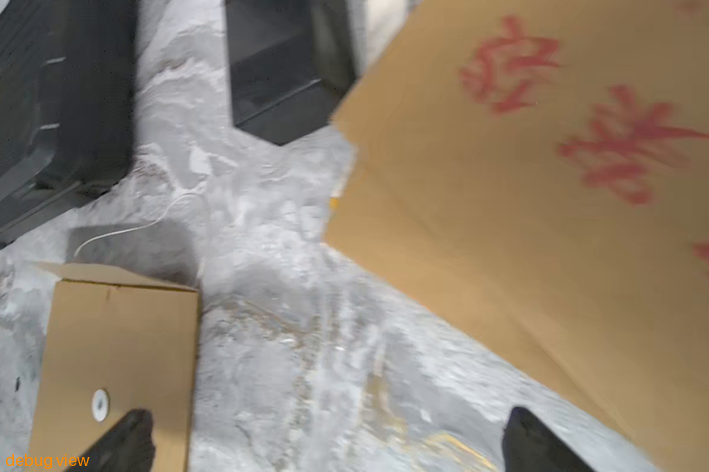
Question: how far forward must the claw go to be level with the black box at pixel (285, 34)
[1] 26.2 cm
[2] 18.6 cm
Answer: 2

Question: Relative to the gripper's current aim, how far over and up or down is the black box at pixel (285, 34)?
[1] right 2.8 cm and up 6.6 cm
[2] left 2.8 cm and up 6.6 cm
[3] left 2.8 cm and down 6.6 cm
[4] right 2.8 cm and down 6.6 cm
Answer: 2

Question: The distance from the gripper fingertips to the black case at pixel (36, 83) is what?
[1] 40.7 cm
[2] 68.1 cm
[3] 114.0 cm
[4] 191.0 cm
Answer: 1

